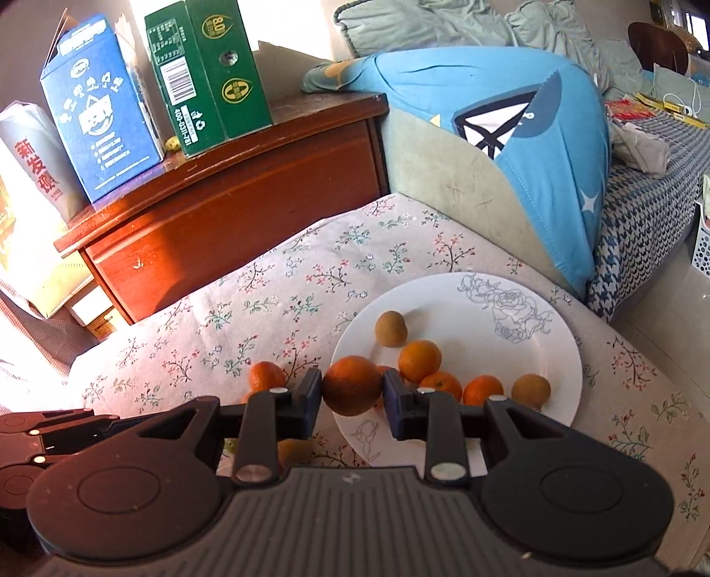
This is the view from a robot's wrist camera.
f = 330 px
Prompt: After a vertical flip of this frame, where would the white rose-printed plate located at (489, 325) appear: left or right?
Response: right

Prompt: Hit the green box located at (233, 75) from its left side, as seen in the image: would it move toward the picture's middle?
Response: yes

Prompt: After spinning the image a full circle, would the green box located at (233, 75) lie right or left of centre?
Response: left

Prompt: If this photo were printed on thin paper and viewed from the front, which side would the white rose-printed plate located at (489, 325) be on, right or left?
Response: right

